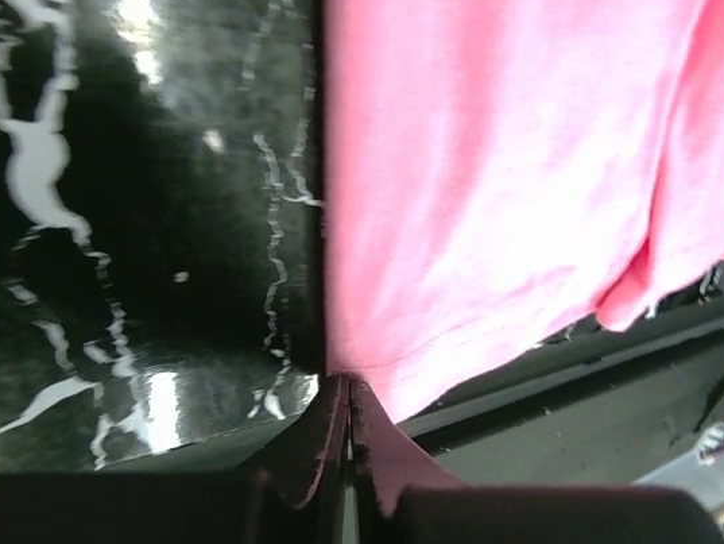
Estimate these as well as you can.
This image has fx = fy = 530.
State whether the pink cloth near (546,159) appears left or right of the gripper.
right
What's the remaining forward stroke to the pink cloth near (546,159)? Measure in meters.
0.045 m
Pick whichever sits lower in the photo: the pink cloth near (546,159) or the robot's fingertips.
the robot's fingertips
